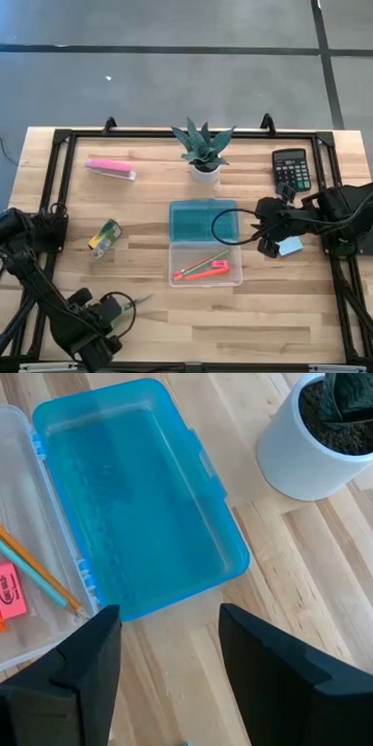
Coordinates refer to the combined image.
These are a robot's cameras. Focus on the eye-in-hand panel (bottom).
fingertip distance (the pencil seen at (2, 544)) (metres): 0.22
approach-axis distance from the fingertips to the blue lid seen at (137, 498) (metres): 0.23
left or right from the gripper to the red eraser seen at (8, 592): left
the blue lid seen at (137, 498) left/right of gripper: left
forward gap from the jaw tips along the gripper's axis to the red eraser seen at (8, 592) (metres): 0.15
